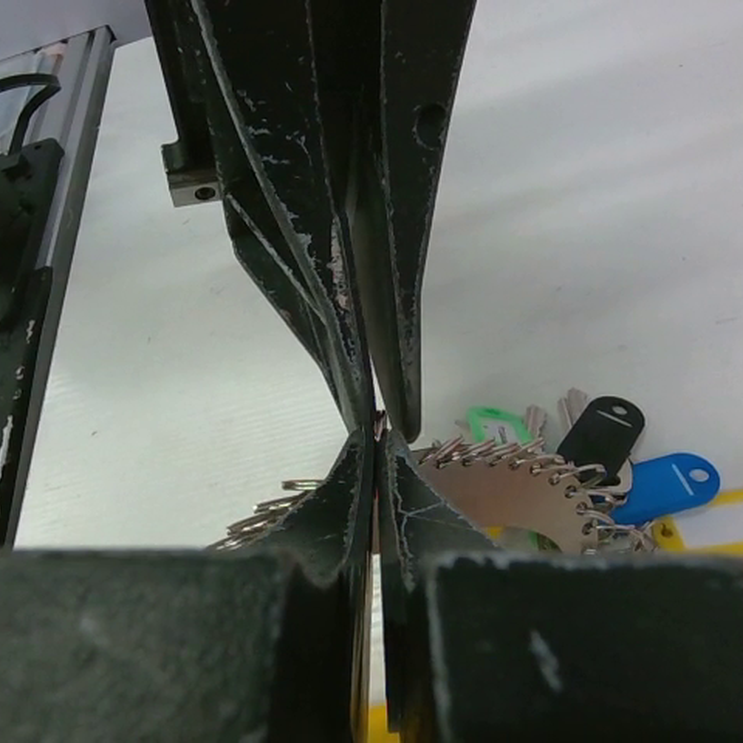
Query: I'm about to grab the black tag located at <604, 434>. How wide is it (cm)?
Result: 2.2 centimetres
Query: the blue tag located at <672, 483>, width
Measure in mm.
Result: 20 millimetres
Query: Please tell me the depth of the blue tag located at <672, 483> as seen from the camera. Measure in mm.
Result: 212 millimetres
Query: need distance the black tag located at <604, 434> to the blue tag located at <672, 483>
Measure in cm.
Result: 2.9 centimetres
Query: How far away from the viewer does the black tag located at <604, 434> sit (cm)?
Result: 22.7 centimetres
